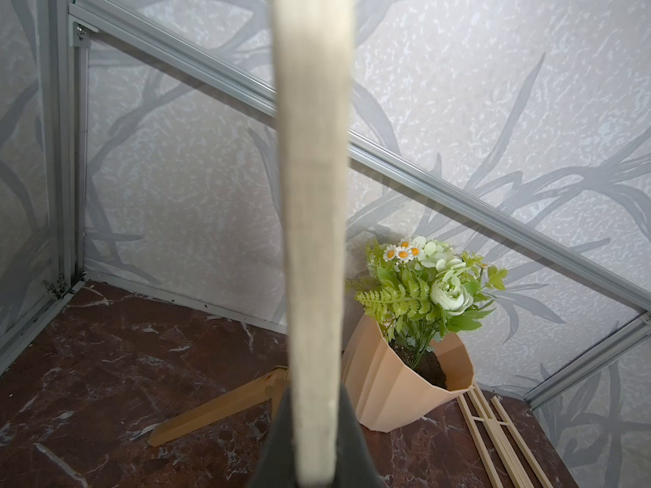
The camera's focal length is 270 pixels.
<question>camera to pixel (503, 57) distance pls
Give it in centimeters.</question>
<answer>38.4 cm</answer>
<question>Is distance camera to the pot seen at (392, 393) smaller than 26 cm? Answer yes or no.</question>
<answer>no</answer>
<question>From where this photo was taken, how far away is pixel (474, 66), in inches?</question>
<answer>15.2 in</answer>
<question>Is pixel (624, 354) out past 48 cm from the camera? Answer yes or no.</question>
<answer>yes</answer>
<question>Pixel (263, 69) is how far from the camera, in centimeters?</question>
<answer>36.2 cm</answer>
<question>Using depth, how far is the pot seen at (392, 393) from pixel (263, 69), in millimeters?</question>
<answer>480 mm</answer>
